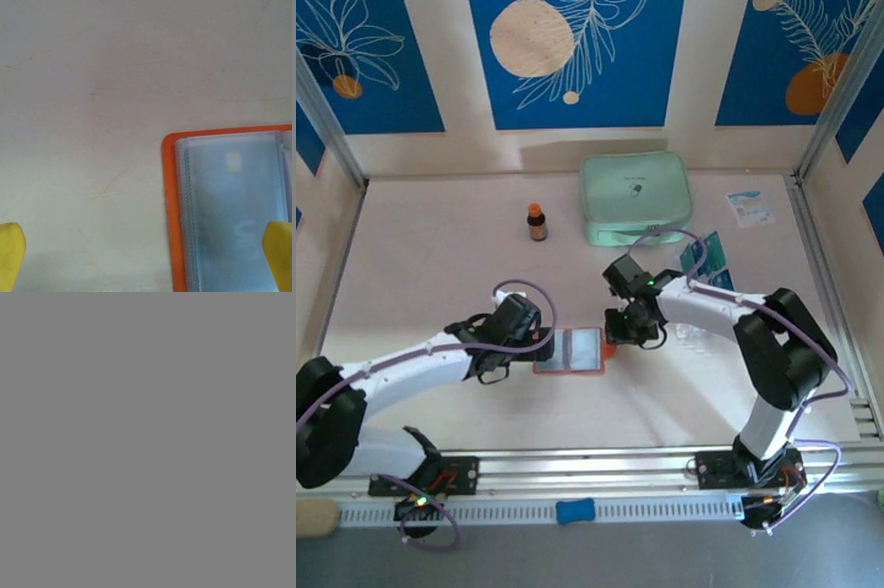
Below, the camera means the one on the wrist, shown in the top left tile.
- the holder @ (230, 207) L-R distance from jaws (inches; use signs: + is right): 2.0
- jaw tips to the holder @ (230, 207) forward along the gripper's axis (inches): 1.6
